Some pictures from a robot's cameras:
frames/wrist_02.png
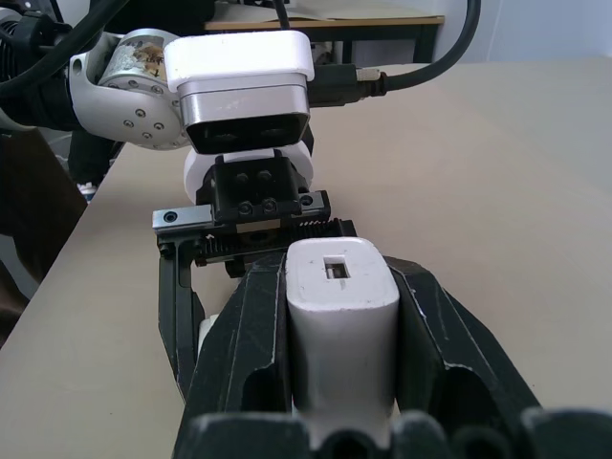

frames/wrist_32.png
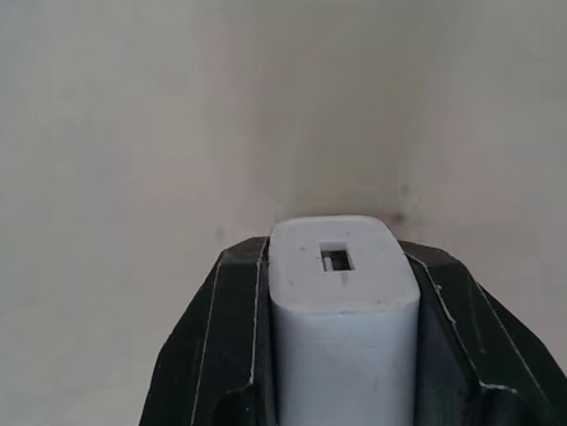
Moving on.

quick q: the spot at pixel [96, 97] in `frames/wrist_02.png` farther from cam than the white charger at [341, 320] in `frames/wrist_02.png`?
yes
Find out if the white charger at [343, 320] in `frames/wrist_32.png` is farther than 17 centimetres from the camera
no
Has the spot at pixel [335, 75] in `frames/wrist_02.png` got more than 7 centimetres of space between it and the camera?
yes
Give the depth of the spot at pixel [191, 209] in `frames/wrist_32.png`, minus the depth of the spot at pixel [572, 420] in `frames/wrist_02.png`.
5.8 centimetres
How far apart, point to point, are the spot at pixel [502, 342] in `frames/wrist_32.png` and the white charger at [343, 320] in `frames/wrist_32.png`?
around 2.1 centimetres
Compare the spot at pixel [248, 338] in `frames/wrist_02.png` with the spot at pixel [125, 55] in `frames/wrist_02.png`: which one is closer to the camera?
the spot at pixel [248, 338] in `frames/wrist_02.png`
